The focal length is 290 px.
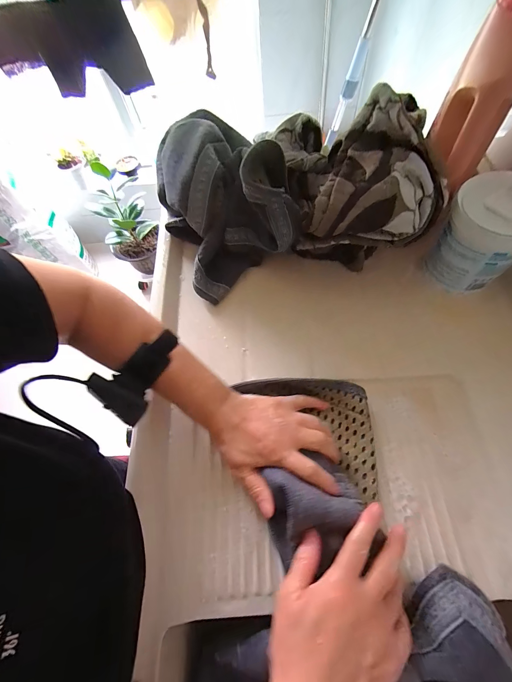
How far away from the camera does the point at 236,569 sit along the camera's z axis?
0.319 m

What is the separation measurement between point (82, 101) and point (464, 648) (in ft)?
6.313

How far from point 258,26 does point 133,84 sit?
527 mm

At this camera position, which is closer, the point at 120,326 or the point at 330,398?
the point at 120,326

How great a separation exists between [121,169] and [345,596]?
6.122 feet

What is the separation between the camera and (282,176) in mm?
396

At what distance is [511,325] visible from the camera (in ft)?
1.282

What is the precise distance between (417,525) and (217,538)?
229 mm

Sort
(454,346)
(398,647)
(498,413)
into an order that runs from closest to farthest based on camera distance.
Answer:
(398,647) < (498,413) < (454,346)

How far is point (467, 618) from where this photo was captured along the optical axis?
0.892 ft

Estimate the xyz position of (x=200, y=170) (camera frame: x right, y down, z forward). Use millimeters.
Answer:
(-76, -235, 398)

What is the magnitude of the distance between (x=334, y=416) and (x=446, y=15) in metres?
1.117

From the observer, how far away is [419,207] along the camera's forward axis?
36.1 cm

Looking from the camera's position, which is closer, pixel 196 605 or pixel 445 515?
pixel 196 605

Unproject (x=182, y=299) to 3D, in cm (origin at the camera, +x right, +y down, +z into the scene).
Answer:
(-12.2, -6.8, 48.1)

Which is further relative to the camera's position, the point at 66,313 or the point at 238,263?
the point at 238,263

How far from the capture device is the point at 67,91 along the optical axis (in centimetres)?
106.0

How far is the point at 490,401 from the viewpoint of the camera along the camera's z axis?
1.238 ft

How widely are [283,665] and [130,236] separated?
1526mm

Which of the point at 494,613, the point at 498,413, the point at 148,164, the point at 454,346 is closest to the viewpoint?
the point at 494,613

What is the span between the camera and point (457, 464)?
359mm

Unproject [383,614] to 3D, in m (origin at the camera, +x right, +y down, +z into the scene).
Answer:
(0.106, 0.228, 0.241)

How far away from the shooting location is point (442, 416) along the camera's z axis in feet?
1.256
